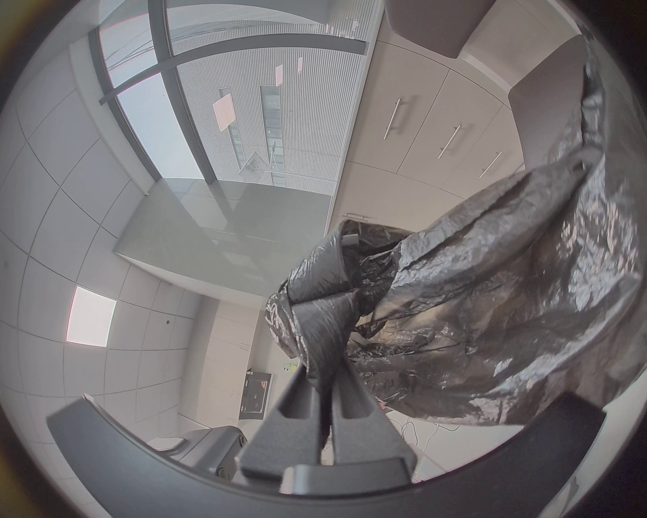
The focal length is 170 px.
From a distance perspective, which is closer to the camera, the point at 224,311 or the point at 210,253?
the point at 210,253

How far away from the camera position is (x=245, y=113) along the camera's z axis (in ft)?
2.99

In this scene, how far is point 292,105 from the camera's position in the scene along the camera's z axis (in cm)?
68.0

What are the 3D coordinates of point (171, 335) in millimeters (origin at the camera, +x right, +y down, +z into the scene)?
(-2341, 1153, 2013)

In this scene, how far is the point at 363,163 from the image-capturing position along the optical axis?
0.65 meters

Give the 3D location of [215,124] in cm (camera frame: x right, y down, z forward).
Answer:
(-83.9, -104.7, 99.5)

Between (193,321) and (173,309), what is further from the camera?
(193,321)

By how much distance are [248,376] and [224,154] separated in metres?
2.94

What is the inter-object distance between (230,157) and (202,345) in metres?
2.89

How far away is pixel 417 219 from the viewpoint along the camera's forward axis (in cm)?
88.8

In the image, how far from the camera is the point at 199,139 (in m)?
1.11

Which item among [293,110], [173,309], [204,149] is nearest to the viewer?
[293,110]

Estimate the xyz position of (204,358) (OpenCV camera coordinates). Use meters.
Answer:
(-1.998, 1.649, 2.319)

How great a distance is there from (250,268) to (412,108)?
1.28 m

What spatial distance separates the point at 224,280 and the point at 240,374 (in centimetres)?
197.4

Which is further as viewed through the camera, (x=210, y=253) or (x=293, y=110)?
(x=210, y=253)

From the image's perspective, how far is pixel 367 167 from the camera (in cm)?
66.1

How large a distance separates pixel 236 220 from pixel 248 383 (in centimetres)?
246.1

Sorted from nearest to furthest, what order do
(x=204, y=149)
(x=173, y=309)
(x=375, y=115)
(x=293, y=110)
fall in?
1. (x=375, y=115)
2. (x=293, y=110)
3. (x=204, y=149)
4. (x=173, y=309)

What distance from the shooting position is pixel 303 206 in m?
1.50

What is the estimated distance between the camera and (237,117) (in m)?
0.94

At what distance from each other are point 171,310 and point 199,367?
1.08 metres

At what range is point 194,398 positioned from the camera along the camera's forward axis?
78.46 inches
